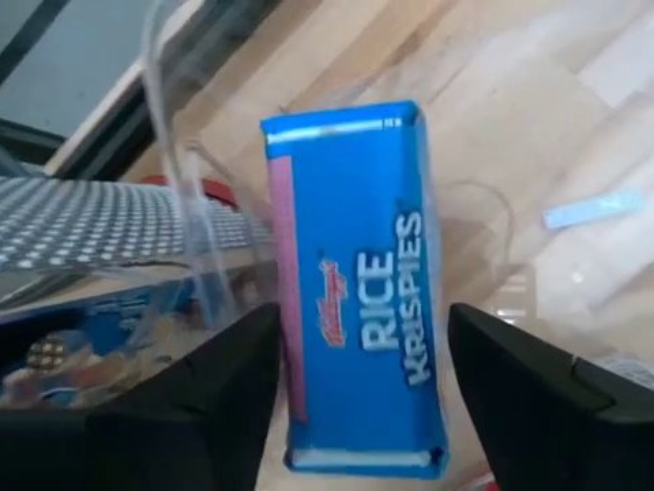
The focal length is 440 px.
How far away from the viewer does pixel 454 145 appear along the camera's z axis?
8.33 inches

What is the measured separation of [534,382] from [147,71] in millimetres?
229

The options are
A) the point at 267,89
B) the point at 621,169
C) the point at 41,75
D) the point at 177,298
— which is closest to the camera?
the point at 177,298

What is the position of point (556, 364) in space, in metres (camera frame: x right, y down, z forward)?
(0.037, 0.019, 0.071)

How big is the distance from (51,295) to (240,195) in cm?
15.1

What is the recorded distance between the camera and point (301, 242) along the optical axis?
90 millimetres

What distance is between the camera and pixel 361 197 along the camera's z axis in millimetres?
87

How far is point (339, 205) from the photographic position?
88mm

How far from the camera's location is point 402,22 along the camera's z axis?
21.6 centimetres

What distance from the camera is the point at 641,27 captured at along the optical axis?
0.20 metres

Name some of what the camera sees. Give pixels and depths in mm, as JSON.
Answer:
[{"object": "metal grater", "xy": [11, 232], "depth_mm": 94}]

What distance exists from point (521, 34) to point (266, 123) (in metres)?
0.17

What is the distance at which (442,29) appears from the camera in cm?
21.3

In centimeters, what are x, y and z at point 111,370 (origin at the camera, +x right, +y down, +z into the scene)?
(-4.9, 2.8, 9.9)

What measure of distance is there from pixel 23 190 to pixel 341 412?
0.10 meters

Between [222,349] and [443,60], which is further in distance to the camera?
[443,60]

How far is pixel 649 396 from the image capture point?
6.2cm

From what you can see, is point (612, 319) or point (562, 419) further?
point (612, 319)
